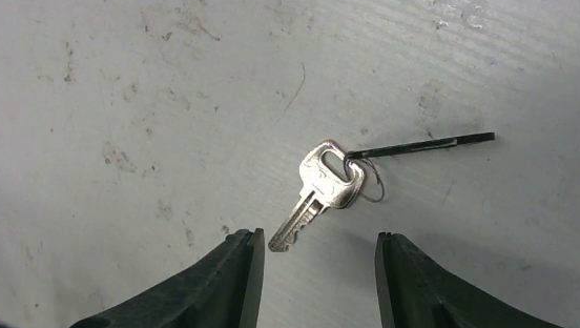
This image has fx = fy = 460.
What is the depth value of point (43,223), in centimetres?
Around 25.3 centimetres.
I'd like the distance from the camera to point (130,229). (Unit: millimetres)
Estimated at 226 millimetres.
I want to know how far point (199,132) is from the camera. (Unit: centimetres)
It's 20.0 centimetres away.
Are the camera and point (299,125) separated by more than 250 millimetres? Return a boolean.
false
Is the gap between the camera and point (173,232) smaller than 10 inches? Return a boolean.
true
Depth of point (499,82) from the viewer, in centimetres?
I'd say 14.5 centimetres.
